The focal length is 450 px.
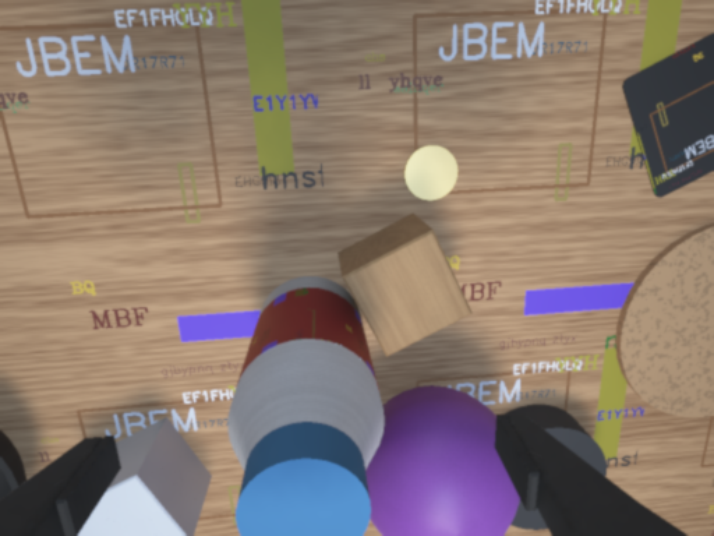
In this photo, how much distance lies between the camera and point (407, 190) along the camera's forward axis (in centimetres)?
18.8

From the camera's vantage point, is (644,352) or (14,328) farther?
(644,352)

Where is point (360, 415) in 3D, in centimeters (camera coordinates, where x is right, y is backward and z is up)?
(0.1, -12.0, -3.9)

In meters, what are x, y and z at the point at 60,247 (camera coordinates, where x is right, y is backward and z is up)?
(-0.120, -0.182, 0.008)

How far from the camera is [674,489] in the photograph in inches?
9.72

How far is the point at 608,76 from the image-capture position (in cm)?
18.2

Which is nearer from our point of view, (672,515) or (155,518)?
(155,518)

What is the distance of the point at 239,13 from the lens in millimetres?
164

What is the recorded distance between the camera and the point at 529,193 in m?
0.193

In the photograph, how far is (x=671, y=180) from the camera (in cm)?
19.6

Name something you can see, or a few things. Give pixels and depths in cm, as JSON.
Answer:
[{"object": "coin", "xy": [431, 172], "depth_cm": 18.4}, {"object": "cube", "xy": [403, 284], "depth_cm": 16.1}, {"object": "ball", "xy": [439, 468], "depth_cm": 15.8}, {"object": "bottle", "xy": [306, 415], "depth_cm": 11.2}]

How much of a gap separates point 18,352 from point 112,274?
0.181 feet

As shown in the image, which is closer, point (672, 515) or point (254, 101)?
point (254, 101)

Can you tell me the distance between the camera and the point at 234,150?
17.7 cm

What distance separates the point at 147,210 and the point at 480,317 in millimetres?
150

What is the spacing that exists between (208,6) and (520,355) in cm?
19.6

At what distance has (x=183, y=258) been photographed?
0.617 ft

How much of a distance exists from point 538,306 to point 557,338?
0.020 meters
